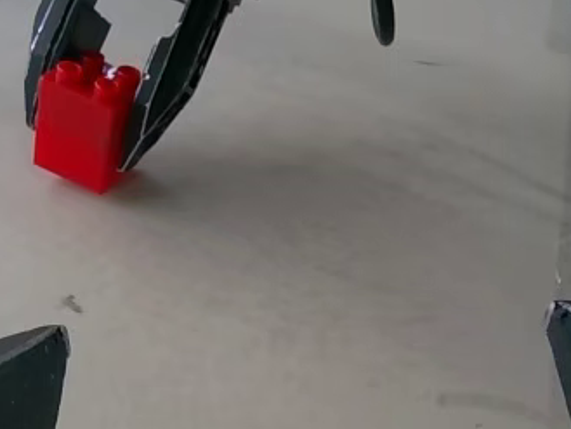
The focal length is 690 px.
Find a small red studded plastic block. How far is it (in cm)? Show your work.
Pixel: (85, 96)
Edge pixels: (71, 179), (95, 52)
Span in the image = sqrt((95 - 71)^2 + (179 - 52)^2) = 129 px
Physical span ≈ 4.6 cm
Depth = focal length * physical span / span in the image = 690 * 4.6 / 129 = 24.6 cm
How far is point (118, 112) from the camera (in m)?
0.235
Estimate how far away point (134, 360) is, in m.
0.203
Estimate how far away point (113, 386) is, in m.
0.195
